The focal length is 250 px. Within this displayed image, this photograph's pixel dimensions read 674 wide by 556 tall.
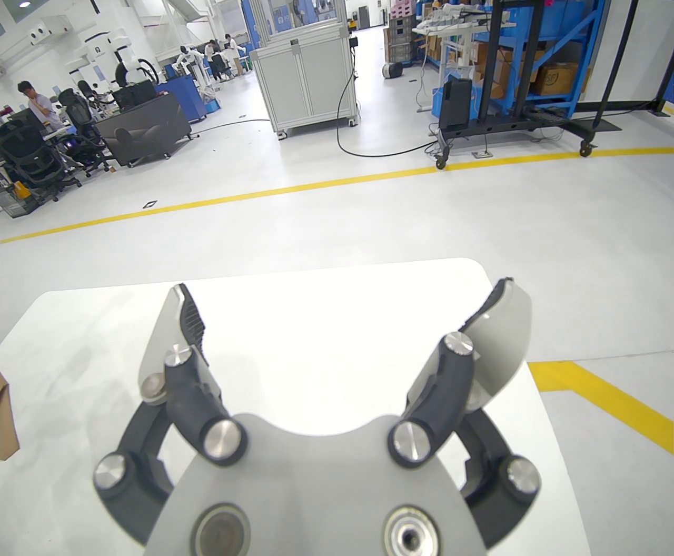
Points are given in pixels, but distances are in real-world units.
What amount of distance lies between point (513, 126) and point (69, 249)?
3712mm

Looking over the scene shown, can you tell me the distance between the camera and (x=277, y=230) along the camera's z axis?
1675mm

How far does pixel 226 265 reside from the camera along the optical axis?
1515 mm

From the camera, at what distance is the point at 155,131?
2.705 meters

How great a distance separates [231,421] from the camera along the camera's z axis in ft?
0.192

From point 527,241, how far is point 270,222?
1.510 meters

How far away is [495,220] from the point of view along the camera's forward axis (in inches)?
51.93

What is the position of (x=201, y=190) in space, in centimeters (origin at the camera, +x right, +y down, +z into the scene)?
(-118.5, -72.3, 235.4)

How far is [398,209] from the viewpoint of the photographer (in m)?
1.568

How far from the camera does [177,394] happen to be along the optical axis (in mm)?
67

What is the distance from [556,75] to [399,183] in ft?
5.483

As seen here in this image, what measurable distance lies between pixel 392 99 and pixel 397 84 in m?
0.801

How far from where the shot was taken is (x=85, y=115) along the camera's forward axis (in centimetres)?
298.4

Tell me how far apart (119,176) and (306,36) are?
9.458ft

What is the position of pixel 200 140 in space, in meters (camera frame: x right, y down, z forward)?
(-1.817, -1.822, 3.552)

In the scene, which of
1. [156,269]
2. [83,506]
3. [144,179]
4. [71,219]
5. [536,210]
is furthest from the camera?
[144,179]

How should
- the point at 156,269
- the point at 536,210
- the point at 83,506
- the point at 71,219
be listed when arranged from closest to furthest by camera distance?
the point at 83,506
the point at 536,210
the point at 156,269
the point at 71,219

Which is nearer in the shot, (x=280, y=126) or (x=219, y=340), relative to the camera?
(x=219, y=340)

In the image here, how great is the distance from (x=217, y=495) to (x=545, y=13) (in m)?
3.077

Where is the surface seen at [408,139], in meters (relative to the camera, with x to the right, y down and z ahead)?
(0.753, -1.178, 2.279)

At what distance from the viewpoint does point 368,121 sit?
2832mm

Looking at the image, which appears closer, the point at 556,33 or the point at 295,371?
the point at 295,371

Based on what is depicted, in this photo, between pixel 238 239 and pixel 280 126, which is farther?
pixel 280 126
